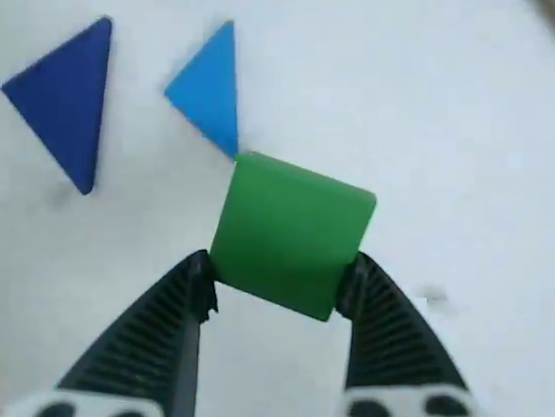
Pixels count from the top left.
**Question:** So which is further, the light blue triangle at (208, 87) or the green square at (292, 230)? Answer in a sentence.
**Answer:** For the light blue triangle at (208, 87) versus the green square at (292, 230), the deeper object is the light blue triangle.

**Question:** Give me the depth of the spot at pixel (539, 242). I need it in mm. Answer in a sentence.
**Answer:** Looking through the camera, the spot at pixel (539, 242) is about 184 mm away.

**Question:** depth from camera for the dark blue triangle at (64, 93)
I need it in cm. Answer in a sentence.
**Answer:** The dark blue triangle at (64, 93) has a depth from the camera of 15.8 cm.

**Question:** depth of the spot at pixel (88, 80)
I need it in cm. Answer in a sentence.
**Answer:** The depth of the spot at pixel (88, 80) is 15.6 cm.

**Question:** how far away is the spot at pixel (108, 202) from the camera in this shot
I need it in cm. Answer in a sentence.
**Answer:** The camera sees the spot at pixel (108, 202) at a depth of 18.0 cm.

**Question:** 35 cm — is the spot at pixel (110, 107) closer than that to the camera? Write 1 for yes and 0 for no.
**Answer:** 1

